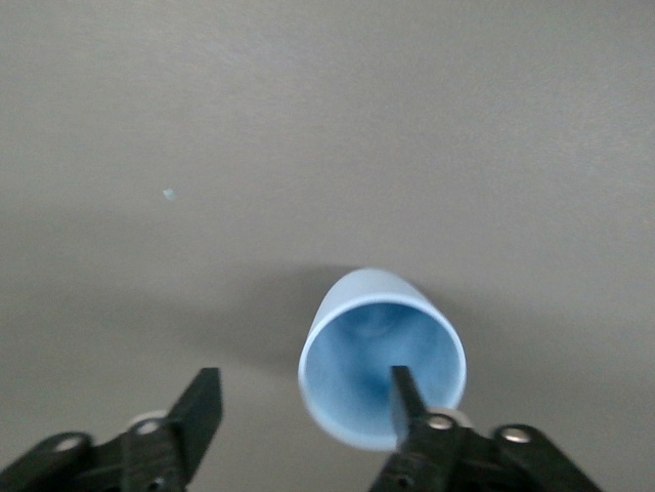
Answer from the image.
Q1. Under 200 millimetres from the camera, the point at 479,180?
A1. no

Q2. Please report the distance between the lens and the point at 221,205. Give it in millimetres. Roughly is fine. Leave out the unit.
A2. 278

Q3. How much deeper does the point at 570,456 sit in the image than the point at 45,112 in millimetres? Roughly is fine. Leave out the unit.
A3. 41

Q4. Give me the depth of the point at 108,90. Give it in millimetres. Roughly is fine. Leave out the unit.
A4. 265

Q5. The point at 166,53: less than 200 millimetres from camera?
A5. no

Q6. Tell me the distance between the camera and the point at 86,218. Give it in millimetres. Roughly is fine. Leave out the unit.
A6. 281

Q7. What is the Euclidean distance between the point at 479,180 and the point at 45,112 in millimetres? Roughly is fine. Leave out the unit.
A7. 301

